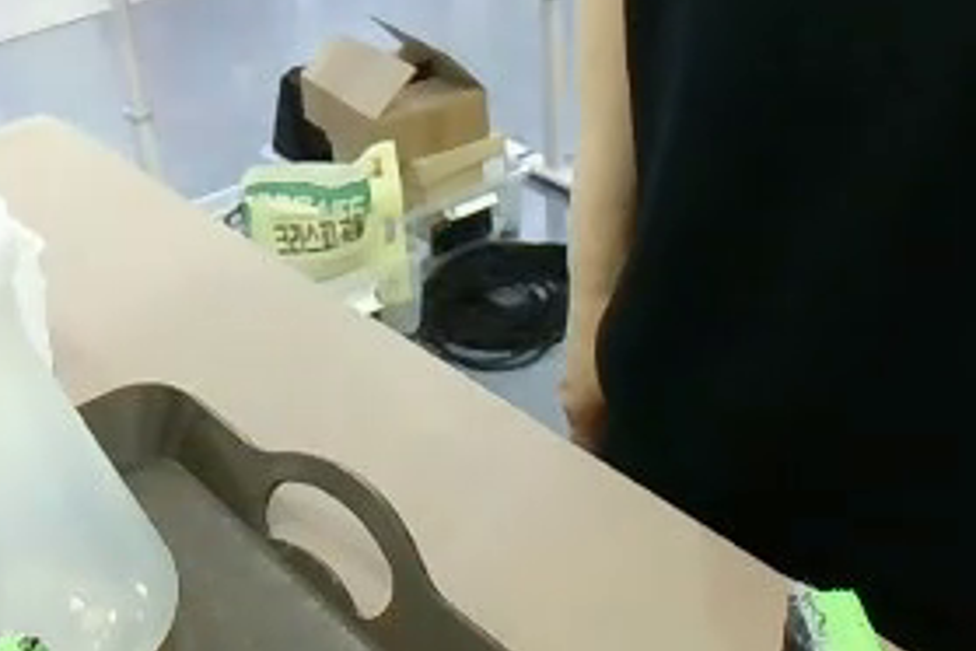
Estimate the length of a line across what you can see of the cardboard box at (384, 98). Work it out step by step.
Real size ≈ 29.9 cm
Endpoints: (316, 123), (465, 70)
Apparent size = √((465 - 316)² + (123 - 70)²) = 158 px
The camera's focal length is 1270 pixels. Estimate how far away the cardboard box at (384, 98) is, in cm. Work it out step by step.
Depth = focal length × real size / apparent size = 1270 × 29.9 / 158 = 240.3 cm
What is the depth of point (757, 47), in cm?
44.0
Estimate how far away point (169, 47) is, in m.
3.942
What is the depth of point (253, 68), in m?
3.671
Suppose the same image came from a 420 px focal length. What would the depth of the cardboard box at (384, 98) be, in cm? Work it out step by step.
Depth = focal length × real size / apparent size = 420 × 29.9 / 158 = 79.5 cm
